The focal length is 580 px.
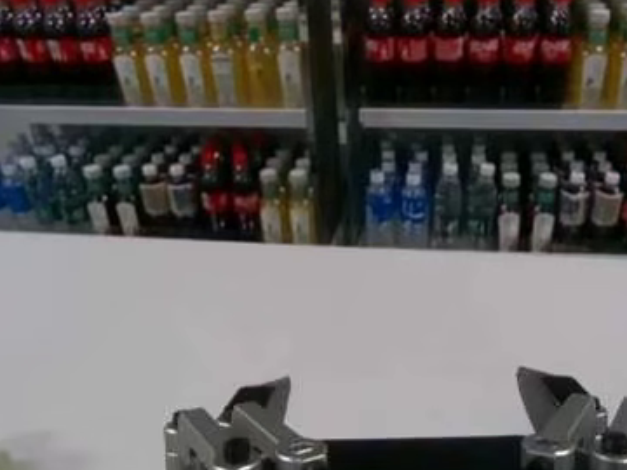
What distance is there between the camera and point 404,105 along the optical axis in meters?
1.21

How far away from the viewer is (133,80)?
1.35 m

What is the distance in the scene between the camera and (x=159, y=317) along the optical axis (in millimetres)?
498

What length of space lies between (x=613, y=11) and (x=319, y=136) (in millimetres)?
663

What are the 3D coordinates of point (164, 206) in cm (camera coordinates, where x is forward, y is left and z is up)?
(145.4, 35.1, 6.7)

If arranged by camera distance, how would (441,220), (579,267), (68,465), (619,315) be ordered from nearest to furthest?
(68,465), (619,315), (579,267), (441,220)

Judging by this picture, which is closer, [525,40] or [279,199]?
[525,40]

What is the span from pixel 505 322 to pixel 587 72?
873 millimetres

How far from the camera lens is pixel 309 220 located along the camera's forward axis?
54.31 inches

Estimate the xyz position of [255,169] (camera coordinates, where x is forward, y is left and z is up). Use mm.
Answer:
(1394, 131, 151)

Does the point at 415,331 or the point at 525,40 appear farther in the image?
the point at 525,40

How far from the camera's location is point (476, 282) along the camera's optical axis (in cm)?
50.3

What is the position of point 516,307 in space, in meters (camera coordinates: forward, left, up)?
(0.467, -0.171, -0.061)

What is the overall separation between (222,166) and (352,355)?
103.1 centimetres

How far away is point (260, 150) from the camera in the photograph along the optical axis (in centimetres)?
145.1

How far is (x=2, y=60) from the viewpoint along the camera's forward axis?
54.81 inches

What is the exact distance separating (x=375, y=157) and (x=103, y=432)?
1145 millimetres

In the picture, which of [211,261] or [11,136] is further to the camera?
[11,136]

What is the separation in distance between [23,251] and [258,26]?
79.9cm

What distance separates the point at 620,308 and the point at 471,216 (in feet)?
2.78

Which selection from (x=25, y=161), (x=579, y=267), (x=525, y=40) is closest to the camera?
(x=579, y=267)

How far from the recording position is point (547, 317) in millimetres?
451

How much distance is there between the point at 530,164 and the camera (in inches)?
52.01
